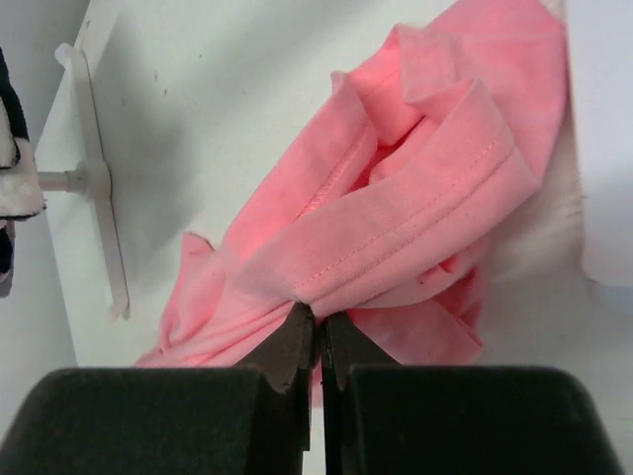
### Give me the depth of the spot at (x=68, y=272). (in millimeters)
~705 millimeters

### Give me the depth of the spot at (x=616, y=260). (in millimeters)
~137 millimeters

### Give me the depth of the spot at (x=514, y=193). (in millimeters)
~123 millimeters

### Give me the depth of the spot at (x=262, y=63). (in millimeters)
~279 millimeters

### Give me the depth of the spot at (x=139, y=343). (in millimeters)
~492 millimeters

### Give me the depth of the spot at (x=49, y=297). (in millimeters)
~854 millimeters

